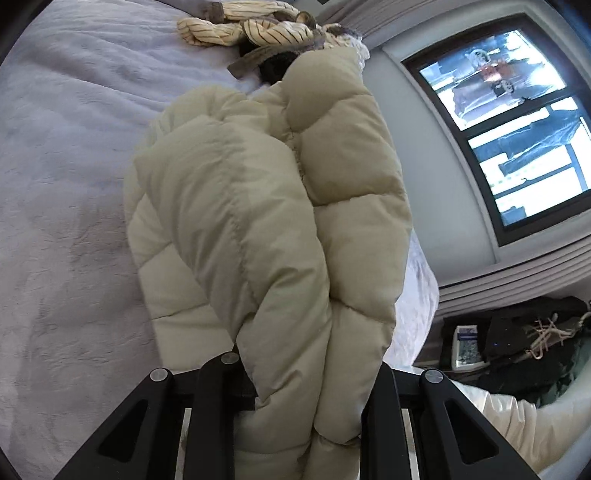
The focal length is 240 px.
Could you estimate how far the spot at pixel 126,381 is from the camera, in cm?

13.0 centimetres

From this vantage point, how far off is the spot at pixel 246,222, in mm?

68 millimetres

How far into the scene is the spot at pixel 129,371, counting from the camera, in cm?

13.6 centimetres

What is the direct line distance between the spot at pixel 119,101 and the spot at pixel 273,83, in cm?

34.4 centimetres

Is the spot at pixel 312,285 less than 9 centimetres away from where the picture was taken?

yes

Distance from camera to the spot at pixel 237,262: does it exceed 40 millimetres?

yes

